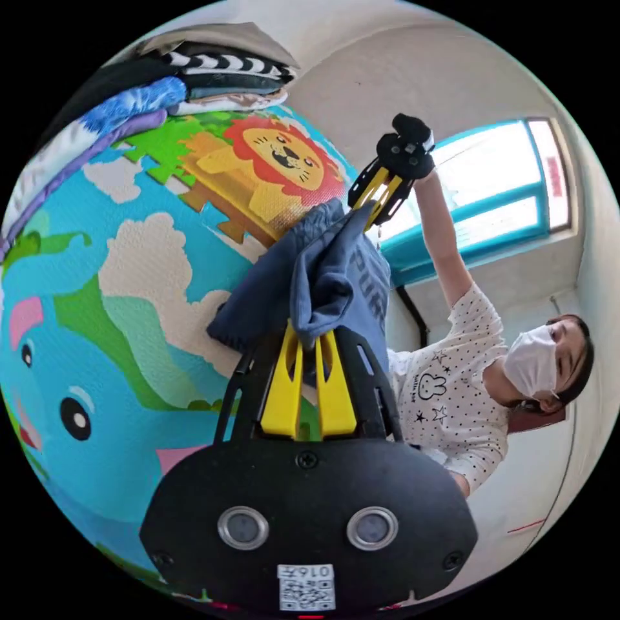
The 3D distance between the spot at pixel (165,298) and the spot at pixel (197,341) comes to 7.3 cm.
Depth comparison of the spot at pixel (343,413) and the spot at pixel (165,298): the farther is the spot at pixel (165,298).
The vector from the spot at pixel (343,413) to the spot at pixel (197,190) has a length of 38.4 cm.
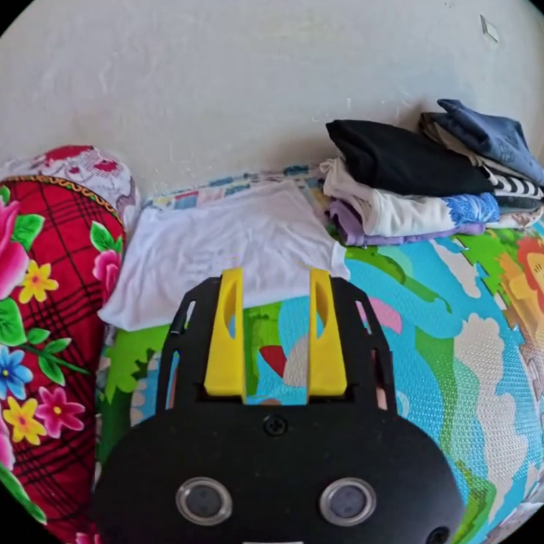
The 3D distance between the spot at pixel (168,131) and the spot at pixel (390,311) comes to 71.0 cm.
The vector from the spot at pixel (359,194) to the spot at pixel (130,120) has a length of 64.6 cm.
